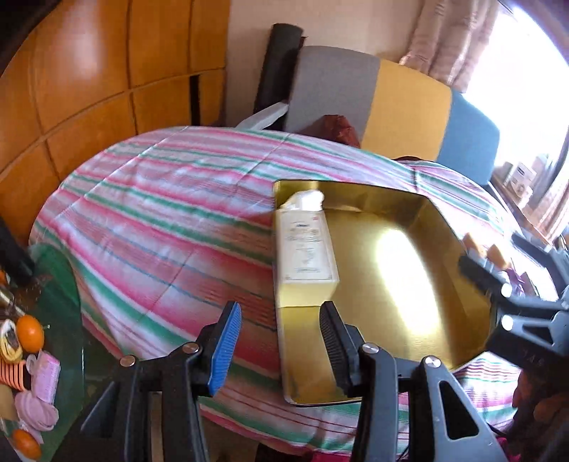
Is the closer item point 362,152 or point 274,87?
point 362,152

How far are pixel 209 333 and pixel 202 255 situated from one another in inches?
7.53

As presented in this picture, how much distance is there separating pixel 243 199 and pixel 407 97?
929mm

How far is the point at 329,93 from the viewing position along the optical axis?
79.7cm

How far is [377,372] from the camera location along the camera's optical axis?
0.197ft

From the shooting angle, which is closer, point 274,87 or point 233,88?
point 274,87

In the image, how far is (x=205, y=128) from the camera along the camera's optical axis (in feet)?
1.836

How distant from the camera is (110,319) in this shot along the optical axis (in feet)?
0.607

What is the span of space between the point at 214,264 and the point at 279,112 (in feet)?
2.715

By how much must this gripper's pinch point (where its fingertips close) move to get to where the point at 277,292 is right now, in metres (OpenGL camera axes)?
(-0.002, -0.005, -0.065)

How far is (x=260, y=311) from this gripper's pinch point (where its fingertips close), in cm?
9.9

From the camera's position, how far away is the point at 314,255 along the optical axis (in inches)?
8.18

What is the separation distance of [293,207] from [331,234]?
83mm

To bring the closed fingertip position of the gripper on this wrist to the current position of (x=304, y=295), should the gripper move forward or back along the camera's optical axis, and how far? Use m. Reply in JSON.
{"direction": "forward", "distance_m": 0.071}

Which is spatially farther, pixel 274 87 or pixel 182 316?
pixel 274 87

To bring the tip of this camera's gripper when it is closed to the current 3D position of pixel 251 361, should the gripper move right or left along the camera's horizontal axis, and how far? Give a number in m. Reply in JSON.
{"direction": "left", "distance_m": 0.027}

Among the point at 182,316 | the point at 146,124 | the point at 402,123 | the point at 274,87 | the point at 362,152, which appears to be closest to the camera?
the point at 182,316

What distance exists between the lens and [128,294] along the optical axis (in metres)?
0.211

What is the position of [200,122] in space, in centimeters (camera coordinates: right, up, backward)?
(-43.5, 68.5, -99.2)

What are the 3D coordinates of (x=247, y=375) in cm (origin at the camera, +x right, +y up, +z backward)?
(-3.0, -11.8, -17.6)

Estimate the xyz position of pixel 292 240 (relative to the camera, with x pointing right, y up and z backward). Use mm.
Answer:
(12, 8, -218)

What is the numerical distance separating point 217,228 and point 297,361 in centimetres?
20.3

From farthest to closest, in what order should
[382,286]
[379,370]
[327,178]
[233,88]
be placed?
[233,88]
[327,178]
[382,286]
[379,370]

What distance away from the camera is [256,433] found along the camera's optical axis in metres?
0.142

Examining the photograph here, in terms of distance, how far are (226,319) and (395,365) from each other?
0.075 metres

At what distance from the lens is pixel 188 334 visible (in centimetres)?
19.5

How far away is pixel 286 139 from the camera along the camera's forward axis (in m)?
0.503
